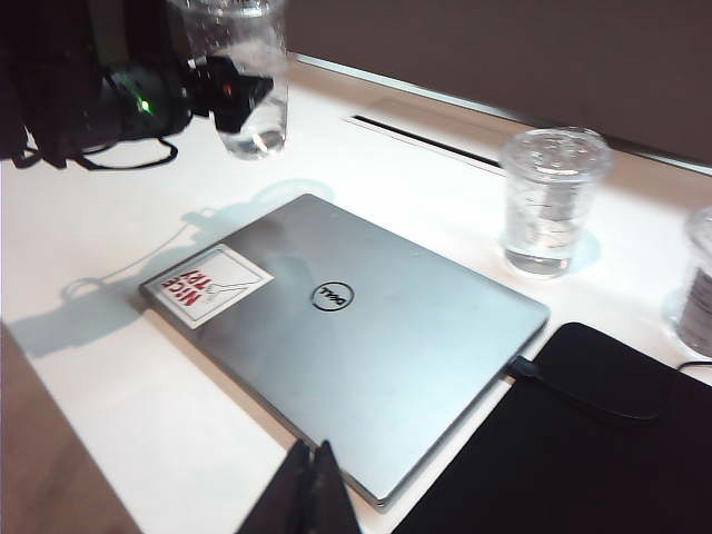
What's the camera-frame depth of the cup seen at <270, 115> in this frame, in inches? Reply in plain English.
The z-distance from the camera to the cup seen at <270, 115> is 18.9 in.

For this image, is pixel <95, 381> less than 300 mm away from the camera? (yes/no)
No.

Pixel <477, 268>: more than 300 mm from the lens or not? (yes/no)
Yes.

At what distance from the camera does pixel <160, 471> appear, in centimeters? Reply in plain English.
Pixel <160, 471> appears at a camera distance of 36.4 cm.

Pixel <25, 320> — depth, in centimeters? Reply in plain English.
Looking through the camera, pixel <25, 320> is about 49.6 cm away.

